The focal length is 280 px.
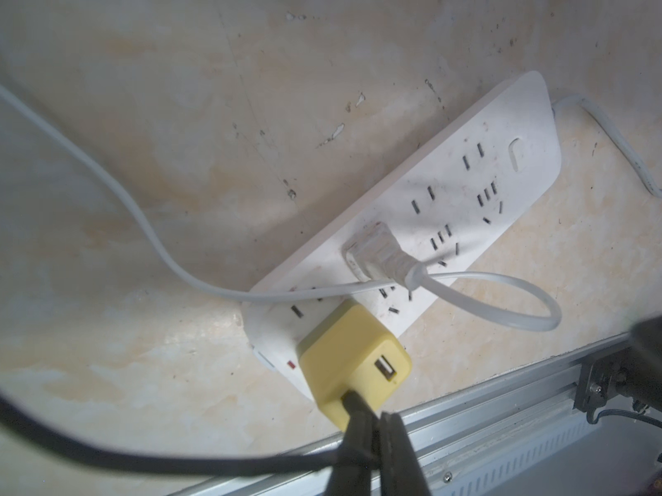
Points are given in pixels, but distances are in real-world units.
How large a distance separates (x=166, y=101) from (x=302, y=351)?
0.119m

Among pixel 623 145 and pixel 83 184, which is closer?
pixel 83 184

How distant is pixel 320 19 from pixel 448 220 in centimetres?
11.8

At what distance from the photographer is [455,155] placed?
0.504ft

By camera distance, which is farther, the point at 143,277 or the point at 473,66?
the point at 473,66

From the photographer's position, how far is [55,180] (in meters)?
0.122

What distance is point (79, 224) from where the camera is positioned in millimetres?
127

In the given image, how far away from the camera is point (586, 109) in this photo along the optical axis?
8.05 inches

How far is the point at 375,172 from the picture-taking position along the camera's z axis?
0.160 m

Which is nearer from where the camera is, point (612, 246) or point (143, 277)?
point (143, 277)

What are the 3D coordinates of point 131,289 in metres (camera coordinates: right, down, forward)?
(-0.089, 0.018, 0.137)

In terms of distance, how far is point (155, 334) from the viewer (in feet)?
0.471

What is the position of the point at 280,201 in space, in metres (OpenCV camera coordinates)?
(-0.025, -0.022, 0.148)

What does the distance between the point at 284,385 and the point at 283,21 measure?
180 mm

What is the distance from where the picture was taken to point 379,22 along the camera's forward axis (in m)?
0.145

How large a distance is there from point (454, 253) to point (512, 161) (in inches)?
2.67

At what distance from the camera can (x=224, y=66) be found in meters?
0.130
